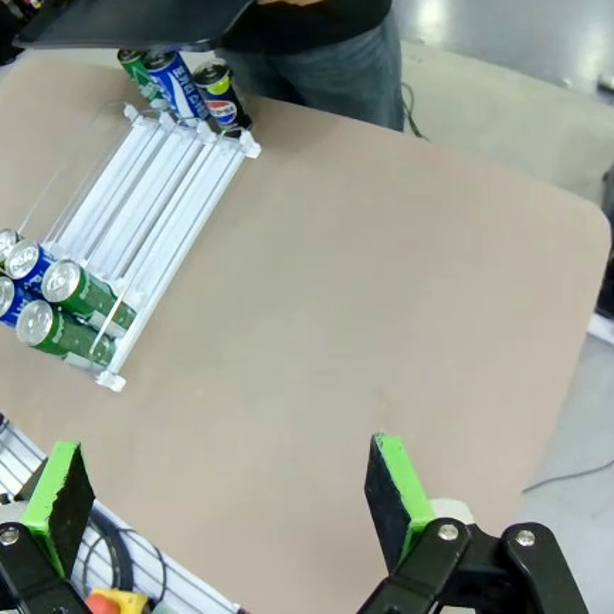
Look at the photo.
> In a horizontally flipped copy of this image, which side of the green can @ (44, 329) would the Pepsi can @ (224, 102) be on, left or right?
Left
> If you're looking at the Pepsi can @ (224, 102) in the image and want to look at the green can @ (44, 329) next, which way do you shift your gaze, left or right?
Left
